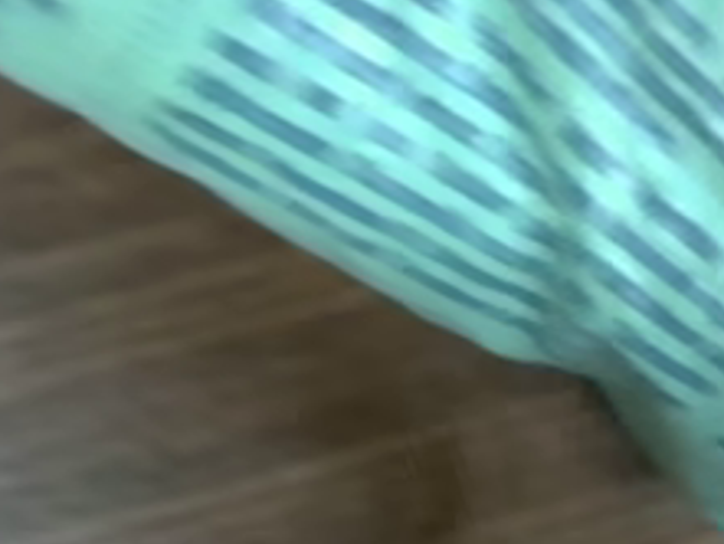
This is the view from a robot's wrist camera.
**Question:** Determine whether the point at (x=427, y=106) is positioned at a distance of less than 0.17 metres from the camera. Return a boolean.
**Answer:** True

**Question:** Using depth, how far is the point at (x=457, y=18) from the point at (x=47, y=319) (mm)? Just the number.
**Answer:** 43

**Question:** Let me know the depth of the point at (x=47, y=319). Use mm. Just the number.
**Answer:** 89

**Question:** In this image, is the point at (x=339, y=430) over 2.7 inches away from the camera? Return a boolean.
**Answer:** True

